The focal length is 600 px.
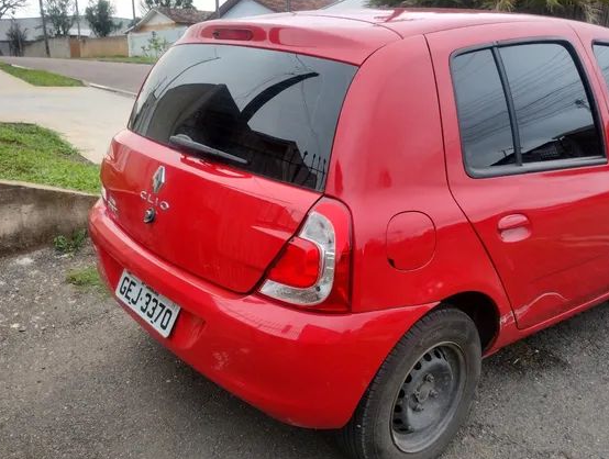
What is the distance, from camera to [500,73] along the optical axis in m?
2.32

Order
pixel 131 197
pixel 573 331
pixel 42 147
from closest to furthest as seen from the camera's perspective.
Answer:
pixel 131 197 < pixel 573 331 < pixel 42 147

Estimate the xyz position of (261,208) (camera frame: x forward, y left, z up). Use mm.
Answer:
(1929, 140, 69)

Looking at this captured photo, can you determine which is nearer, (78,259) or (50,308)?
(50,308)

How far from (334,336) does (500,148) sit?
1007mm

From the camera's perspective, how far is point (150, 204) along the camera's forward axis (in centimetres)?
230

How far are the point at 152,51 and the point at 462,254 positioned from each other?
1632 inches

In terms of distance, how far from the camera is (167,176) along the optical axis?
2233 mm

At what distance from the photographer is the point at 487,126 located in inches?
87.6

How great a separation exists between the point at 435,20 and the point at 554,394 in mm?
1755

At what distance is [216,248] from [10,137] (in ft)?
17.6

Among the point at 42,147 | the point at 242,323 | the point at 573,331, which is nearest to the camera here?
the point at 242,323

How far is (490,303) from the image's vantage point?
2312 millimetres

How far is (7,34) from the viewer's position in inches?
2505

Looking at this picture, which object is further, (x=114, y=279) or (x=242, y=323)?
(x=114, y=279)

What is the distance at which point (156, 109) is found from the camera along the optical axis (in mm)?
2567

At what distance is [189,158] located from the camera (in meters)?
2.22

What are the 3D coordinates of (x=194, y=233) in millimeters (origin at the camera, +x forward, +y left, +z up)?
(2092, 386, -14)

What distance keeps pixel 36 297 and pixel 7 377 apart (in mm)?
859

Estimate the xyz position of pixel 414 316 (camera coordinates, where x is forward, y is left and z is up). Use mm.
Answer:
(1972, -364, -288)

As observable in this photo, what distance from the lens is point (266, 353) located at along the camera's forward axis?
1863mm

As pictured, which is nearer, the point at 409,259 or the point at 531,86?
the point at 409,259

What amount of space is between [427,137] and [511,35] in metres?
0.73
